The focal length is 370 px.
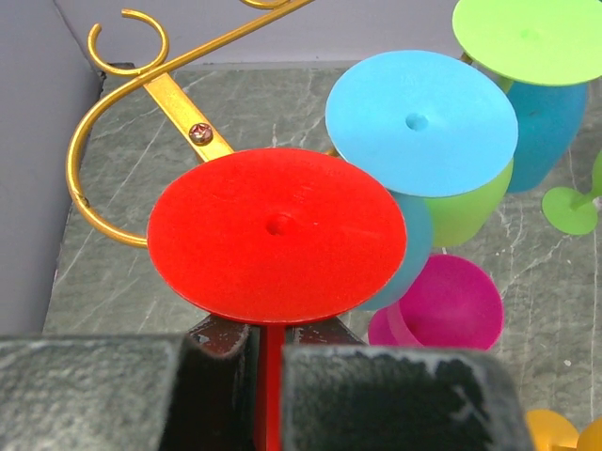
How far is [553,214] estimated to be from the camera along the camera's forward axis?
50.3 cm

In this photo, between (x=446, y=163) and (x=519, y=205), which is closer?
(x=446, y=163)

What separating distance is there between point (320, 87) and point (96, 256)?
1.373 ft

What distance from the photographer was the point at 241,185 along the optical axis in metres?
0.120

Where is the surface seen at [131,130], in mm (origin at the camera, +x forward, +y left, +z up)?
(562, 259, 151)

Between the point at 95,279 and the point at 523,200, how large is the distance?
586mm

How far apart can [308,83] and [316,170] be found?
0.528 m

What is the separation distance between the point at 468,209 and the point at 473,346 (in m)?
0.120

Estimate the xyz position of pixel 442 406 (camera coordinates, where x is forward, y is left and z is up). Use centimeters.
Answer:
(3.3, -1.3, -1.6)

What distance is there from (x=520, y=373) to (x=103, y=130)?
65.6 centimetres

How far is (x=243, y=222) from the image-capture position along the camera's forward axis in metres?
0.109

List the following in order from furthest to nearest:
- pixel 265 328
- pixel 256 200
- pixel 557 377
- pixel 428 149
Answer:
1. pixel 557 377
2. pixel 428 149
3. pixel 256 200
4. pixel 265 328

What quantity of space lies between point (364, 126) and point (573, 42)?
11.0 cm

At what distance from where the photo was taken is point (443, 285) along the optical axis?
327 mm

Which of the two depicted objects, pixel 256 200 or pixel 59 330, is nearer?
pixel 256 200

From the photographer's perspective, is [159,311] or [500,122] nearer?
[500,122]

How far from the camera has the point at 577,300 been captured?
1.491 feet

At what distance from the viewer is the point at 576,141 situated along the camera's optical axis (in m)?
0.558

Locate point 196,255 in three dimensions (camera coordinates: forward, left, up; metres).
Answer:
(0.099, 0.028, -0.007)

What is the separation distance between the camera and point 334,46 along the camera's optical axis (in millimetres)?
616

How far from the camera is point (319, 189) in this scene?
11.9cm

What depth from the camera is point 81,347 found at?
35 mm

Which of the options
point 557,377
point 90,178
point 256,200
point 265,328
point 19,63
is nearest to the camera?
point 265,328
